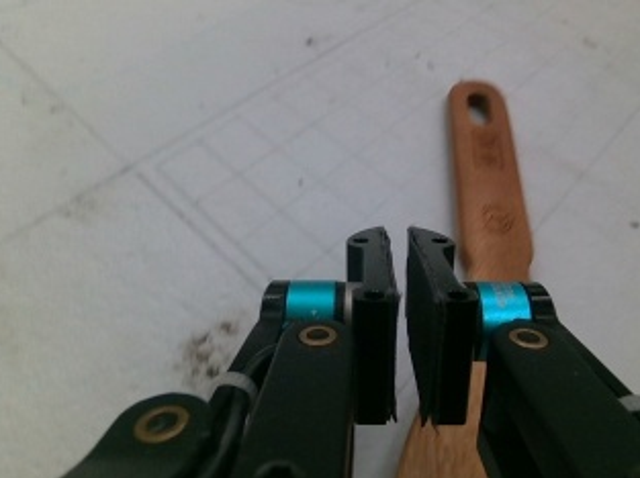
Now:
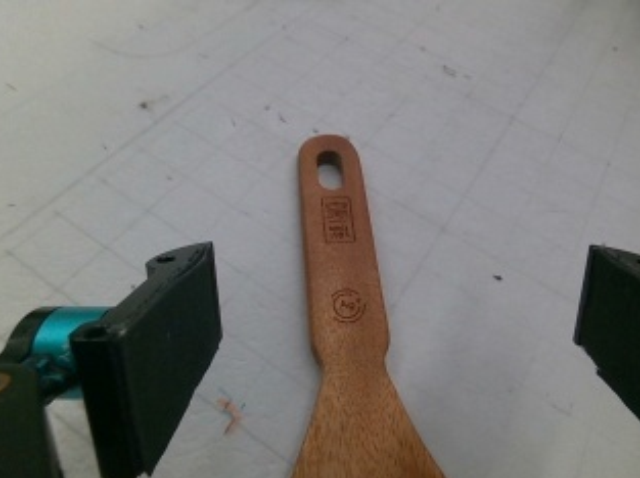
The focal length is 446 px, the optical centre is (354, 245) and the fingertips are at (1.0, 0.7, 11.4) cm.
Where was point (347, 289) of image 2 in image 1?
[496, 206]
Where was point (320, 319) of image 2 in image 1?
[471, 226]
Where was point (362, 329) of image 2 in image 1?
[510, 240]
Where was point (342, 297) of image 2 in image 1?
[491, 212]
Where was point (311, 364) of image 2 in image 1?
[459, 263]
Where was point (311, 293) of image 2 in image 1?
[462, 205]
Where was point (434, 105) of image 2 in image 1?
[575, 70]
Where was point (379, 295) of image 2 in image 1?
[524, 216]
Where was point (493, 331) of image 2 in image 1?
[630, 269]
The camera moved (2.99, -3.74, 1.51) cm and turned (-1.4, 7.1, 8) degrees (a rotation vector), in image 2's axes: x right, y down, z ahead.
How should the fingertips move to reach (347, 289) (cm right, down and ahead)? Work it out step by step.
Match in image 1: (496, 206)
Lens distortion: small
Corrected for the turn = (496, 206) rotated by (1.4, -7.1, -8) degrees = (430, 181)
Parallax in y = 181 - 289 = -108 px
Pixels from centre = 181 - 245 = -64 px
Depth = (focal length × move down - pixels from centre × move ahead) / parallax = (446 × (-3.74) - (-64) × 1.51) / (-108) = (-1668.04 - (-96.64)) / (-108) = -1571.4 / (-108) = 14.6 cm
Right of the camera = (x - centre x) × depth / focal length = (347 - 354) × 14.6 / 446 = -0.2 cm
Down from the camera = (y - centre y) × depth / focal length = (289 - 245) × 14.6 / 446 = 1.4 cm
Offset = (right, down, depth) - fingertips = (-0.2, 1.4, 14.6) - (1.0, 0.7, 11.4) = (-1.2, 0.7, 3.2) cm
Would closing now pinch that exact spot? no
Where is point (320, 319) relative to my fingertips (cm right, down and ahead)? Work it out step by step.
Match in image 1: (471, 226)
Lens distortion: small
Corrected for the turn = (471, 226) rotated by (1.4, -7.1, -8) degrees = (409, 204)
Parallax in y = 204 - 319 = -115 px
Pixels from centre = 204 - 245 = -41 px
Depth = (focal length × move down - pixels from centre × move ahead) / parallax = (446 × (-3.74) - (-41) × 1.51) / (-115) = (-1668.04 - (-61.91)) / (-115) = -1606.13 / (-115) = 14.0 cm
Right of the camera = (x - centre x) × depth / focal length = (320 - 354) × 14.0 / 446 = -1.1 cm
Down from the camera = (y - centre y) × depth / focal length = (319 - 245) × 14.0 / 446 = 2.3 cm
Offset = (right, down, depth) - fingertips = (-1.1, 2.3, 14.0) - (1.0, 0.7, 11.4) = (-2.1, 1.6, 2.6) cm
Would closing now pinch that exact spot? no
